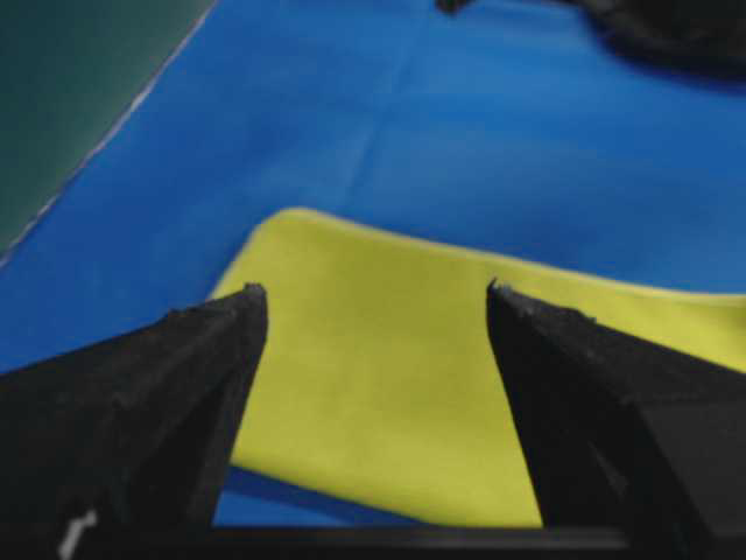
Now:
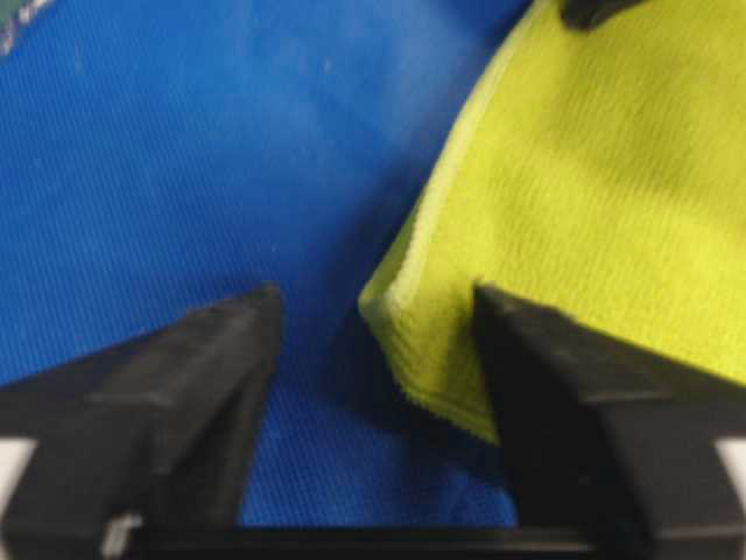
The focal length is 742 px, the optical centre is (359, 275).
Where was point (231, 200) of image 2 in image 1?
hidden
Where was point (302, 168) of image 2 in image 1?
hidden
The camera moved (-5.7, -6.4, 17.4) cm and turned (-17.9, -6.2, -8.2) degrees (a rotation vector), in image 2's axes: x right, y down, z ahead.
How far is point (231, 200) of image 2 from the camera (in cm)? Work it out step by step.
In image 1: hidden, so can't triangulate
Depth by eye ≈ 18.1 cm
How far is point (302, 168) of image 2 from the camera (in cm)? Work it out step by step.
In image 1: hidden, so can't triangulate
Depth by eye ≈ 18.5 cm
